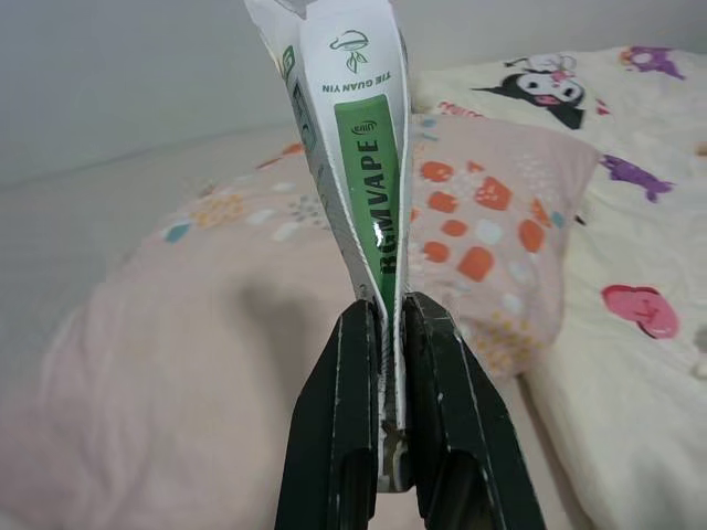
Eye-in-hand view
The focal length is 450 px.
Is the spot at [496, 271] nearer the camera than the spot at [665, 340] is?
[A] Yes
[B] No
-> [A] Yes
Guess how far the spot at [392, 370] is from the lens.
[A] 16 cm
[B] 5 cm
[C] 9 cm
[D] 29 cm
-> [C] 9 cm
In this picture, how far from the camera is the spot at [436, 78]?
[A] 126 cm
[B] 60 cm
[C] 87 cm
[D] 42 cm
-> [C] 87 cm
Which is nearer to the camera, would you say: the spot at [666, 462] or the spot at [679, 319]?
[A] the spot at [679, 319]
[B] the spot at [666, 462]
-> [B] the spot at [666, 462]
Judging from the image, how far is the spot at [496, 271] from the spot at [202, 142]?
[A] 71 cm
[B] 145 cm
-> [A] 71 cm
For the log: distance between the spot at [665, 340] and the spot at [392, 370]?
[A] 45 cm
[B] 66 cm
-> [A] 45 cm
